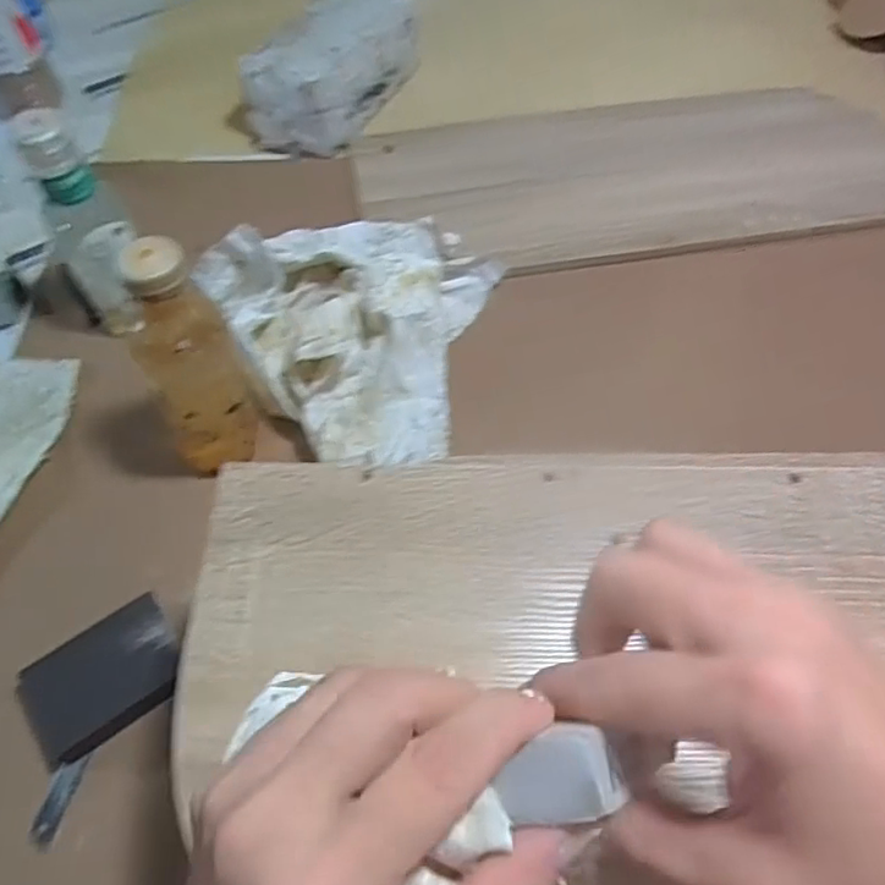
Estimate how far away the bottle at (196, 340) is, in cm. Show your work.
Edges: (134, 238), (242, 461)
Actual span ≈ 17.7 cm
Apparent span = √((242 - 134)² + (461 - 238)²) = 248 px
Focal length ≈ 720 px
Depth = focal length × actual span / apparent span = 720 × 17.7 / 248 = 51.4 cm
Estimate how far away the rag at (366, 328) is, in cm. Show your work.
Edges: (193, 274), (501, 272)
Actual span ≈ 26.2 cm
Apparent span = √((501 - 193)² + (274 - 272)²) = 308 px
Depth = focal length × actual span / apparent span = 720 × 26.2 / 308 = 61.2 cm
